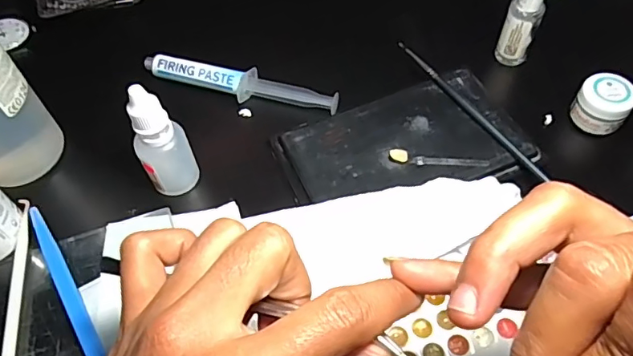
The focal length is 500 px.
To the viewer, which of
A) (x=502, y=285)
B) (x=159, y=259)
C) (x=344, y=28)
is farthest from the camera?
(x=344, y=28)

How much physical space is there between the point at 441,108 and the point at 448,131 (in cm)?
2.0

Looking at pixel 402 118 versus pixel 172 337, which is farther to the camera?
pixel 402 118

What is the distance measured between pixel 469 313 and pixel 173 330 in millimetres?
92

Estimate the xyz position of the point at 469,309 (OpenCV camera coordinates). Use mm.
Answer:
(45, 39, 147)

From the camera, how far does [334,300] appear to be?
16.5 centimetres

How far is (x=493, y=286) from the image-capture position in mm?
148

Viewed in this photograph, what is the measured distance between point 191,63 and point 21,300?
190 millimetres

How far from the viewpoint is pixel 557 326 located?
0.14m

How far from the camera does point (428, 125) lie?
333 mm

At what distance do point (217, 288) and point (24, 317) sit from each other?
176mm

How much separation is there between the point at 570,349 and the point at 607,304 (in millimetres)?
17

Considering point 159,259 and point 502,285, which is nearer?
point 502,285

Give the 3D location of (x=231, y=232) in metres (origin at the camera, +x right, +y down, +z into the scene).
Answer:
(-0.033, 0.021, 0.193)

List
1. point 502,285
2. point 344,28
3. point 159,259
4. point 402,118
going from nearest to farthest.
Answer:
point 502,285, point 159,259, point 402,118, point 344,28

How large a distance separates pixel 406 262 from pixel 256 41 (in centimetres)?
40.5

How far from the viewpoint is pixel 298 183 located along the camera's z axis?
31.6cm

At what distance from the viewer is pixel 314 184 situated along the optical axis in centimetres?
31.1

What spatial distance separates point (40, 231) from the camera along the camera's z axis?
0.999ft

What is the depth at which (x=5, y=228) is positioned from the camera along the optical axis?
293 millimetres

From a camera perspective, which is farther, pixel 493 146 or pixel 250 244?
pixel 493 146

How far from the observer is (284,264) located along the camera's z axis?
0.602 feet

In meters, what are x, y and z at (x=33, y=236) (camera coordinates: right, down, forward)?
(-0.172, 0.035, 0.305)
